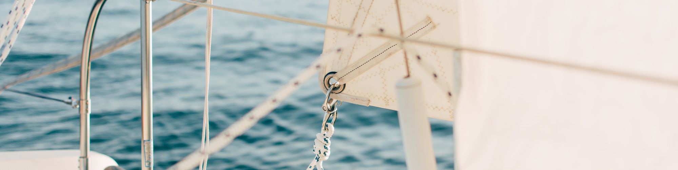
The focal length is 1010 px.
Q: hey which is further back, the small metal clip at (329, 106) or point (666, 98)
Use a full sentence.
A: In terms of distance to the camera, between the small metal clip at (329, 106) and point (666, 98) the larger belongs to the small metal clip at (329, 106).
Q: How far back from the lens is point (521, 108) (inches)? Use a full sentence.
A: Seen from the camera, point (521, 108) lies at a depth of 57.4 inches.
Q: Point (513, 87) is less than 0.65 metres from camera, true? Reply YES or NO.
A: NO
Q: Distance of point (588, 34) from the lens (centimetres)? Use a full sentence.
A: From the lens, point (588, 34) is about 142.8 centimetres away.
